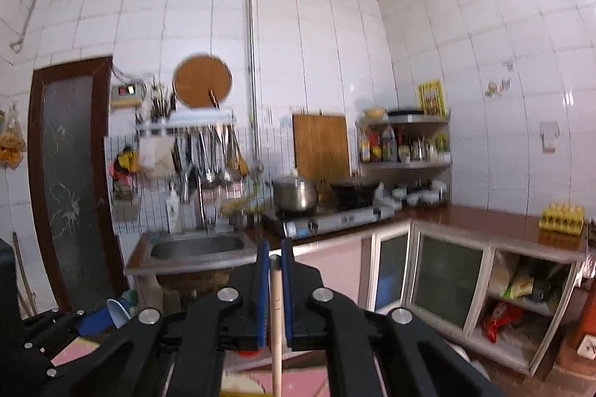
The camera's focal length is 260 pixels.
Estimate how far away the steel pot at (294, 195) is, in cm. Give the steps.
Real size ≈ 23.2 cm
Edge pixels: (273, 194), (317, 194)
Apparent size = 317 - 273 = 44 px
Depth = focal length * real size / apparent size = 260 * 23.2 / 44 = 137.1 cm
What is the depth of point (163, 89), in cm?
138.2
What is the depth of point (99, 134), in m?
1.281
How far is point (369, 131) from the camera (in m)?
1.873
